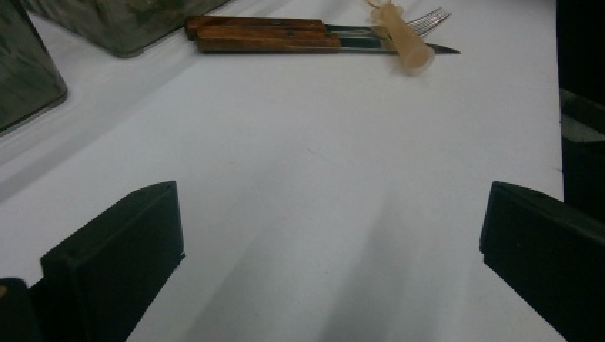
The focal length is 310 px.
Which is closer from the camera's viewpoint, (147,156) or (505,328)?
(505,328)

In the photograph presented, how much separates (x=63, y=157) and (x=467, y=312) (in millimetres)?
191

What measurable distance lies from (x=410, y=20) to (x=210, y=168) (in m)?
0.230

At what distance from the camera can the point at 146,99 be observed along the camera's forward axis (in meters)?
0.172

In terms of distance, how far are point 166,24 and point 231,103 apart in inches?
2.98

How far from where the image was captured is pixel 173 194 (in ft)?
0.253

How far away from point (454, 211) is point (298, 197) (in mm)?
80

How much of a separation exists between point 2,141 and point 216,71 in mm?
111

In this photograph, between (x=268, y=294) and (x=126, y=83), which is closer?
(x=268, y=294)

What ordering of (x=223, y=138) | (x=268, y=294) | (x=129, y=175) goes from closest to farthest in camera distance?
(x=268, y=294), (x=129, y=175), (x=223, y=138)

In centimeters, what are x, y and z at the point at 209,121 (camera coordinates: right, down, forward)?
(-5.1, -2.7, 16.9)

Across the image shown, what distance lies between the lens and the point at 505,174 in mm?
178

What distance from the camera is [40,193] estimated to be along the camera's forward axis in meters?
0.131

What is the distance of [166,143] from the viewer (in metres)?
0.156

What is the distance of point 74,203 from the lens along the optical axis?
0.131m

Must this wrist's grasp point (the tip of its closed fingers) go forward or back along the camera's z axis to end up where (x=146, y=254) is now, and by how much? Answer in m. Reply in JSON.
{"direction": "back", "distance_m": 0.045}

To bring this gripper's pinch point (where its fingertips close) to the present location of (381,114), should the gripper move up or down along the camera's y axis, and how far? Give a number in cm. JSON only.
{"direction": "up", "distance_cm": 4.3}

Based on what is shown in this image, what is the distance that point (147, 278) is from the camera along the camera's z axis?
0.070 meters

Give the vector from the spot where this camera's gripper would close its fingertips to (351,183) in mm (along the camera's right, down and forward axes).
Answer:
(15, -1, 45)

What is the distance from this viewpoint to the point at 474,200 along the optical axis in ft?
0.536

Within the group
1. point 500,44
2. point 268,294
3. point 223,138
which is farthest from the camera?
point 500,44

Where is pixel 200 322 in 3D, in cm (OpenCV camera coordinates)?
(-3.7, 5.5, 11.1)

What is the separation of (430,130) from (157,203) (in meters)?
0.167

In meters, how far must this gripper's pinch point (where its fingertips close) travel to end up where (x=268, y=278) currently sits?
0.044

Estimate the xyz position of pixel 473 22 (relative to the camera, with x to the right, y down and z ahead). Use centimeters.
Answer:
(16.1, -14.2, 29.1)

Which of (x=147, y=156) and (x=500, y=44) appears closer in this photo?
(x=147, y=156)

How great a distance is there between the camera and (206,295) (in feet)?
0.383
